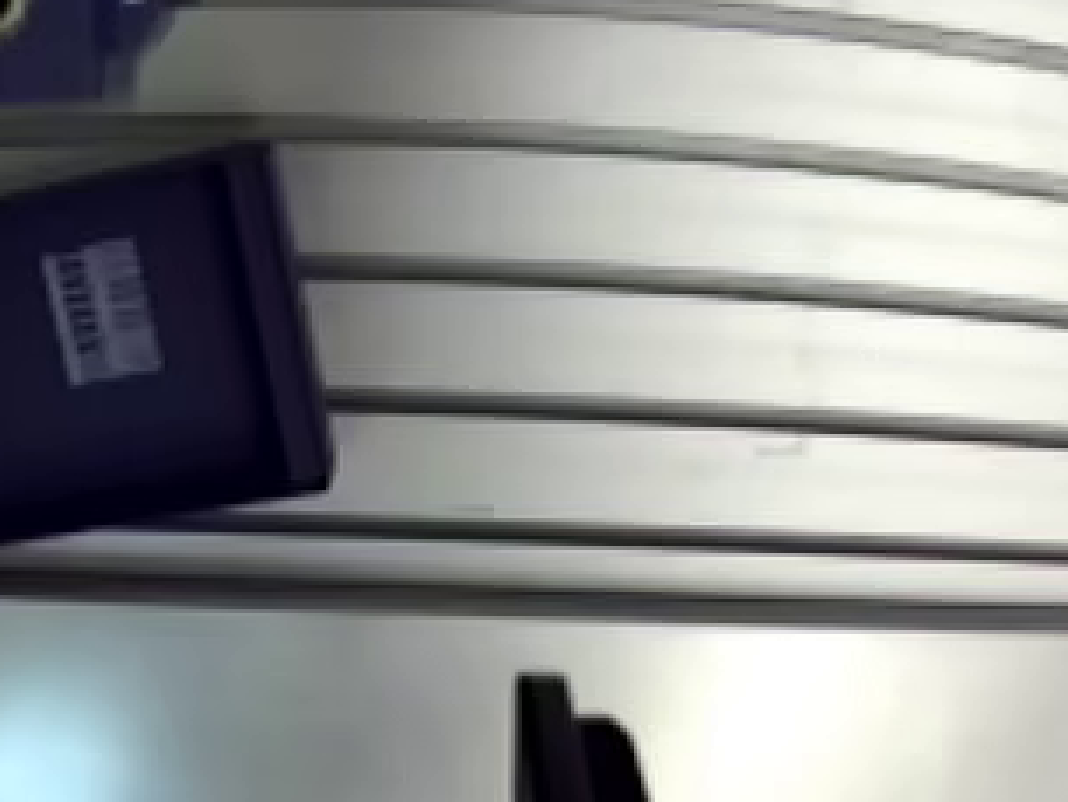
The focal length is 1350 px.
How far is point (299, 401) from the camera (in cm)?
46.8
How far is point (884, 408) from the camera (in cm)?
49.4
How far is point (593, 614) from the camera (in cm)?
51.9
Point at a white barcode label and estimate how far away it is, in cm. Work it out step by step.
Location: (99, 288)
Opposite edges: (88, 248), (116, 374)
Size in the image = sqrt((116 - 88)**2 + (374 - 248)**2) = 129 px
True size ~ 4.8 cm
Distance = focal length * true size / size in the image = 1350 * 4.8 / 129 = 50.2 cm
